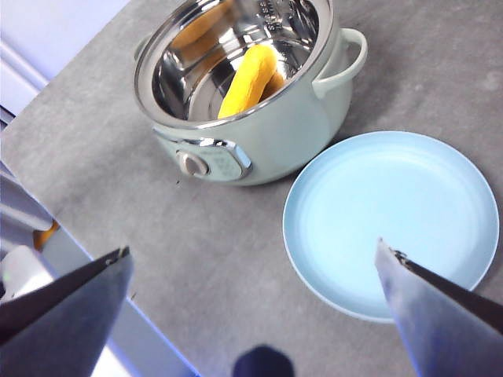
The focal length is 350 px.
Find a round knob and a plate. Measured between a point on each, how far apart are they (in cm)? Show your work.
Round knob: at (191, 164), depth ≈ 38.5 cm
Plate: at (402, 188), depth ≈ 37.4 cm
Difference in the image plane ≈ 22.6 cm
Depth difference = 38.5 − 37.4 = 1.1 cm
Distance = √(difference in the image plane² + depth difference²) = √(22.6² + 1.1²) = 22.6 cm
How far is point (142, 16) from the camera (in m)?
0.759
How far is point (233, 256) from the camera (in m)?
0.412
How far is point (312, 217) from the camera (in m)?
0.394
